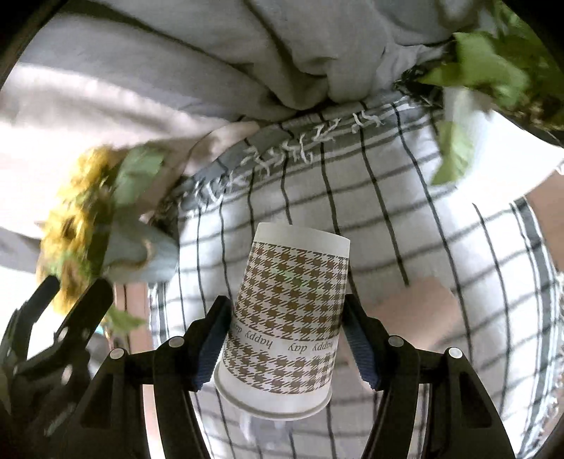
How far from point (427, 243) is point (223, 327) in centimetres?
22.3

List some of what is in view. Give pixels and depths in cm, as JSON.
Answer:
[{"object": "paper cup", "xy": [287, 321], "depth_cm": 8.7}, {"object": "checked tablecloth", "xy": [405, 219], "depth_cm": 22.5}]

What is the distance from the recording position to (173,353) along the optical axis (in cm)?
6.6

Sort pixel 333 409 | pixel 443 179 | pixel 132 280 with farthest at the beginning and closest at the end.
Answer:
pixel 132 280 → pixel 333 409 → pixel 443 179

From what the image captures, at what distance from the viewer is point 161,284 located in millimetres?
385

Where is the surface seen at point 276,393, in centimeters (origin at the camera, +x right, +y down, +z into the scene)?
(-0.4, 6.9, 8.2)

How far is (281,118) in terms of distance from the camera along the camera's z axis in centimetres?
28.7

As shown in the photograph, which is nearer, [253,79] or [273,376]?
[273,376]

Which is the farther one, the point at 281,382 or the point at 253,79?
the point at 253,79

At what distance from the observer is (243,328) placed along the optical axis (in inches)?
3.69

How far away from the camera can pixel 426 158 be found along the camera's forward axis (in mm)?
227

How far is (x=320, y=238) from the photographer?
9.5 cm

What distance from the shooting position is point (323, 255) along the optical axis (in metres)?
0.094

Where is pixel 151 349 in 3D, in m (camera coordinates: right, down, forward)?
(-0.289, 0.232, 0.364)

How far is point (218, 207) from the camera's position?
1.192 feet

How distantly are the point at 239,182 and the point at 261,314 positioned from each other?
0.940ft

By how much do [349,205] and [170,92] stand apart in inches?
12.59

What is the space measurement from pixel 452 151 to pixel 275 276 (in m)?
0.152
